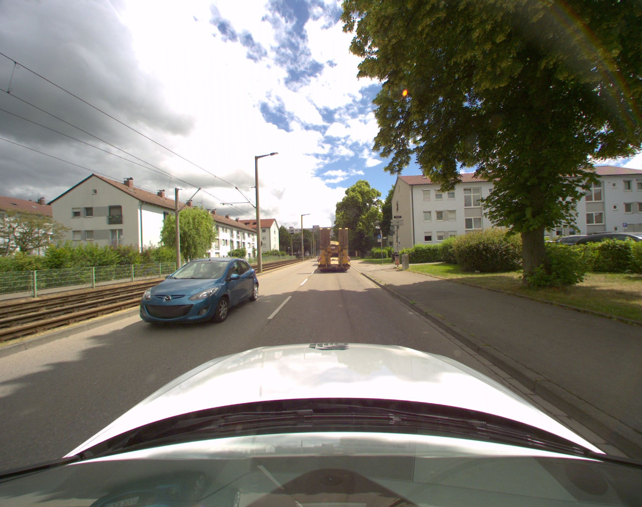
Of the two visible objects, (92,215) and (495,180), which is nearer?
(495,180)

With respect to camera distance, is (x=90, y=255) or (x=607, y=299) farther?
(x=90, y=255)

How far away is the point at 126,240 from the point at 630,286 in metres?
39.2

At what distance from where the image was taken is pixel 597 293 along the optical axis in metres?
5.84

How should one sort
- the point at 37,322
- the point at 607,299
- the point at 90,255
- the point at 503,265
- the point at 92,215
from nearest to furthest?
the point at 607,299
the point at 37,322
the point at 503,265
the point at 90,255
the point at 92,215

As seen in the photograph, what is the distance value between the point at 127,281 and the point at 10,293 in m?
4.41

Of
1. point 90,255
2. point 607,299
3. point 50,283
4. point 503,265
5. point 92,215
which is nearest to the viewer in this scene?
point 607,299

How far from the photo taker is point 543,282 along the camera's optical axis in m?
6.67

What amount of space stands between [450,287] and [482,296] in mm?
1760

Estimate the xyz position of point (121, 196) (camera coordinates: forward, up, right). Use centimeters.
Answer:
(2890, 661, -2453)

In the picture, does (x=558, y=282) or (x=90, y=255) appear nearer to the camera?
(x=558, y=282)

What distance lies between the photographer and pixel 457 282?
9.69 meters

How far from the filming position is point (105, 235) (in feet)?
95.2

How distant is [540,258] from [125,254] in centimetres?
2350

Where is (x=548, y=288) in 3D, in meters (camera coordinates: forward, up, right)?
(6.50, -0.97, 6.02)

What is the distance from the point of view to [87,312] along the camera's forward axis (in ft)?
21.8

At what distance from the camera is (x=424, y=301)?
262 inches

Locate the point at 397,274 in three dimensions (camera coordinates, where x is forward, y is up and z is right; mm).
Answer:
(14638, -1322, 4378)

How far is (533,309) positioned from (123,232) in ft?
122

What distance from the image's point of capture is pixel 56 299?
9995 mm

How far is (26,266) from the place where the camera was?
1180 centimetres

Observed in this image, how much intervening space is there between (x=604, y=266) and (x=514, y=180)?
7017 mm

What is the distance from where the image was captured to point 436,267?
15.8 metres
